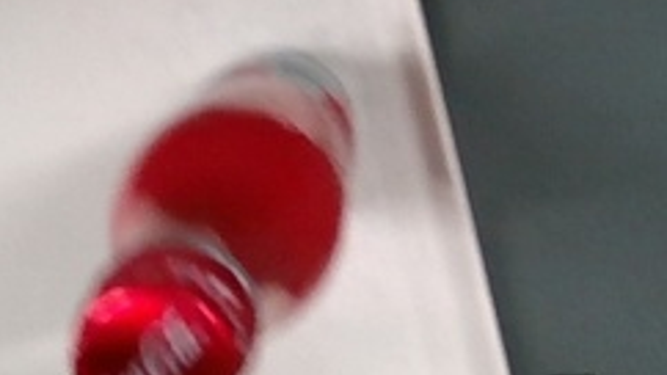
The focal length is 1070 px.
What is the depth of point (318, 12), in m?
0.33
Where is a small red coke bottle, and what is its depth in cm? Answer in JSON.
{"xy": [144, 357], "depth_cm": 19.3}
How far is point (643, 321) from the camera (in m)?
0.34
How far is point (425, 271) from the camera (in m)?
0.34
